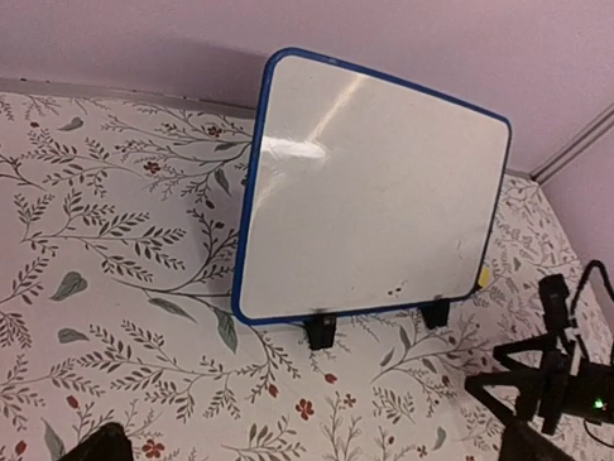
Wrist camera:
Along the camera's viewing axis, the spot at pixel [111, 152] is 15 inches out.
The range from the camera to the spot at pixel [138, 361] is 11 inches.
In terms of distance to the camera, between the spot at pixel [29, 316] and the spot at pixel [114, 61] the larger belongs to the spot at pixel [114, 61].
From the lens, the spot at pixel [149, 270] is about 13 inches away.
